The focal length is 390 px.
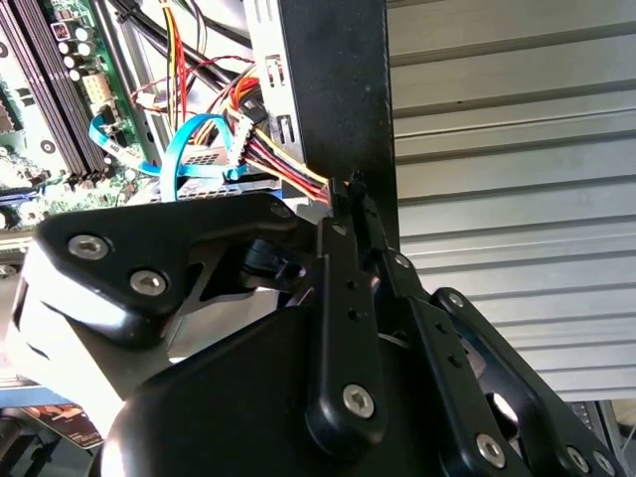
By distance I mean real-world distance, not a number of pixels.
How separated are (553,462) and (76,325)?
97 mm

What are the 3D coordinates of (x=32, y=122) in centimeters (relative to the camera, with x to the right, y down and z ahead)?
(-23.6, -9.4, 32.2)

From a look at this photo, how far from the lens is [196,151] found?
286mm

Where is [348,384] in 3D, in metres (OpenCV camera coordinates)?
(0.006, 0.026, 0.069)

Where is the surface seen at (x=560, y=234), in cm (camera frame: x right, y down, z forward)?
(23.3, -0.2, 37.2)

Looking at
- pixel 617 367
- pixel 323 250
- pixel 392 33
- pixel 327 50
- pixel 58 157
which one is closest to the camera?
pixel 323 250

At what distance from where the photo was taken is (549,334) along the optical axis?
1.434 feet

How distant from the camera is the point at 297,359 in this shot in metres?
0.077

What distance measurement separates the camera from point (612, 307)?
0.415 metres

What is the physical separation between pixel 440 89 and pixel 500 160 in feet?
0.274

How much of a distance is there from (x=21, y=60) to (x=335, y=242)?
318 mm

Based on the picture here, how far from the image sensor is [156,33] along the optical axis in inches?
9.88

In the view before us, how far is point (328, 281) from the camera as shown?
3.61 inches

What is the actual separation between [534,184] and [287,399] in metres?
0.352

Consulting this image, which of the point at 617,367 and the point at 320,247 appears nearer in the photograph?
the point at 320,247

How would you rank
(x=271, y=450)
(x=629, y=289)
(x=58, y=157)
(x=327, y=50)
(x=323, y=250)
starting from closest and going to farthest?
(x=271, y=450) → (x=323, y=250) → (x=327, y=50) → (x=58, y=157) → (x=629, y=289)

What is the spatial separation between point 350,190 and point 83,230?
10.1 centimetres

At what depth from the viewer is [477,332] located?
110mm

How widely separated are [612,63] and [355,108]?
0.887 feet

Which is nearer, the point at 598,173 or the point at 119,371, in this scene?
the point at 119,371

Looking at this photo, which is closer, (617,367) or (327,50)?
(327,50)

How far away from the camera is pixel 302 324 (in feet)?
0.282

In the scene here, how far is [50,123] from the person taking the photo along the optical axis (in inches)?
12.41
